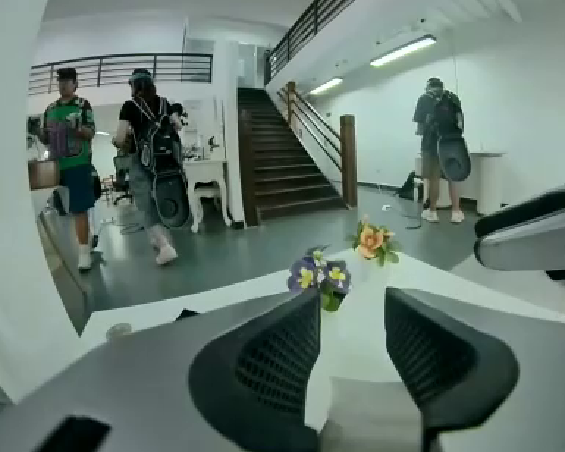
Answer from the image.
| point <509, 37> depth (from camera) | 40.5 inches |
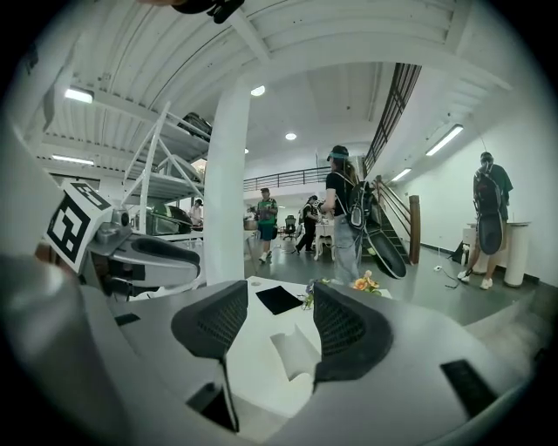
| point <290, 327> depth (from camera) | 14.7 inches |
